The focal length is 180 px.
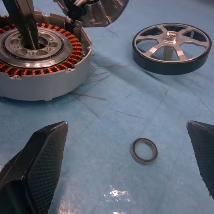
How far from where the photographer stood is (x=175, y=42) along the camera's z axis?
0.194m

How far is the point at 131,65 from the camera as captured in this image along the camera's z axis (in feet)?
0.662

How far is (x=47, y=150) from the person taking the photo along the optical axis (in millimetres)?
73

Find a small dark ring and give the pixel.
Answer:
[144,150]

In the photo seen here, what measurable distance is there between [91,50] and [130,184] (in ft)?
0.354

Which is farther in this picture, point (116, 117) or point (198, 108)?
point (198, 108)

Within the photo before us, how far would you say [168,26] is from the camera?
222mm

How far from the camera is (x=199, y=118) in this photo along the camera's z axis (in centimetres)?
16.9

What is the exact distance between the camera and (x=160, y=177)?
12.4cm

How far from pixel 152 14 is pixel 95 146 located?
271 mm

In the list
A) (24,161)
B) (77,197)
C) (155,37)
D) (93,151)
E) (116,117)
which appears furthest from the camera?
(155,37)

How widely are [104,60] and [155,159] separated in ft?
0.392

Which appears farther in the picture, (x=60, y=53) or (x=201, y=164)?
(x=60, y=53)

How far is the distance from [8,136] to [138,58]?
5.80 inches

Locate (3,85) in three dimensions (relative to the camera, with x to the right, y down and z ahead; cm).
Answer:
(-7.2, -1.5, 12.2)

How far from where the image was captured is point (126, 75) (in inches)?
7.41

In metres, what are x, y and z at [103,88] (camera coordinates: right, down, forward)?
(-0.003, -0.018, 0.170)

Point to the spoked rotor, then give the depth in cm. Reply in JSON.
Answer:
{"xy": [172, 47], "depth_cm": 19.2}

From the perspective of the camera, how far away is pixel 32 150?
0.219 ft
